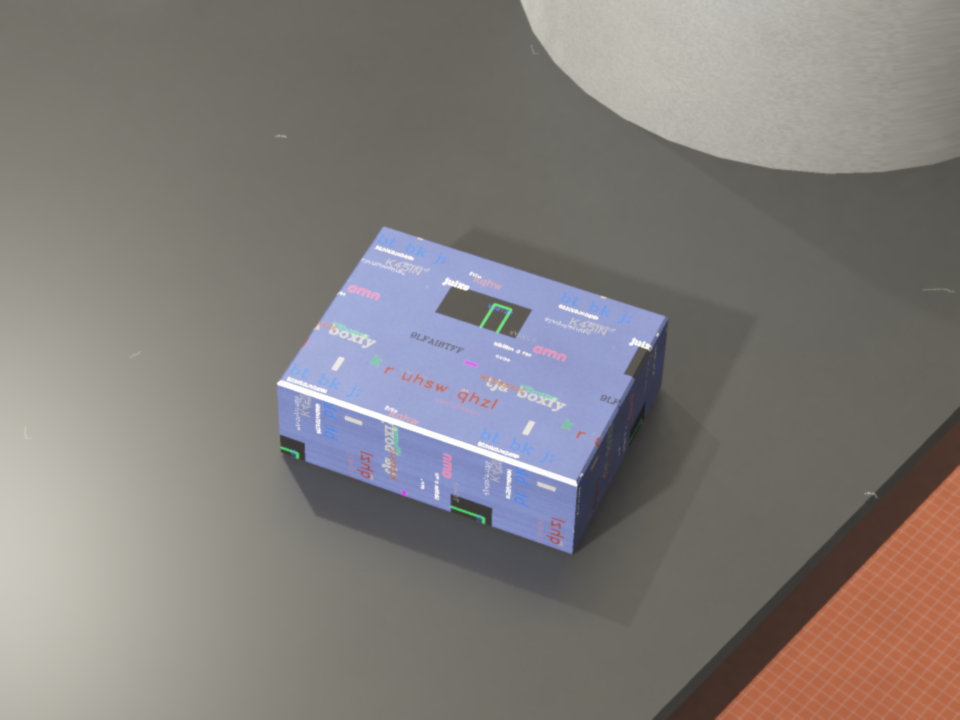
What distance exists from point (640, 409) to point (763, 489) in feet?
0.13

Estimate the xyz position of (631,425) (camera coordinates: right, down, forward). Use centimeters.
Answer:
(4.1, 1.8, 70.0)

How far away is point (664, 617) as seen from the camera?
0.67 meters

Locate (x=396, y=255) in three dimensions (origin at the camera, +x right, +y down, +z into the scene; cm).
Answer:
(-2.3, -2.9, 71.5)

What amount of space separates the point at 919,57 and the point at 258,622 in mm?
261

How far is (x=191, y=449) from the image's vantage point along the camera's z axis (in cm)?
70.3

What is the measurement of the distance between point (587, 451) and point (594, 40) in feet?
0.57

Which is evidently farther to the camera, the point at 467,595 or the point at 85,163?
the point at 85,163

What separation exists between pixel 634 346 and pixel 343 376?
7.9cm

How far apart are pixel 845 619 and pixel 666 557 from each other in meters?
1.03

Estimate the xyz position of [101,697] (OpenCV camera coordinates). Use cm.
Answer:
(-9.5, 8.5, 64.5)

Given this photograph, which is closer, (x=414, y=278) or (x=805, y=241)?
(x=414, y=278)

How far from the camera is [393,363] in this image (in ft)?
2.25

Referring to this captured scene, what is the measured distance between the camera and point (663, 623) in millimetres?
665

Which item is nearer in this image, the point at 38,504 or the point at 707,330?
the point at 38,504

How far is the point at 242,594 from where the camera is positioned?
2.193 feet

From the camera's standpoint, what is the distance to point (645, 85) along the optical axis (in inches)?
30.93

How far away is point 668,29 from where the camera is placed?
0.76 meters

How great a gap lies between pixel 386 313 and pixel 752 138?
14.6cm

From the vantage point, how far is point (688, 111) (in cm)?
78.2

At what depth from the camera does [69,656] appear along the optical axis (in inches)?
25.73
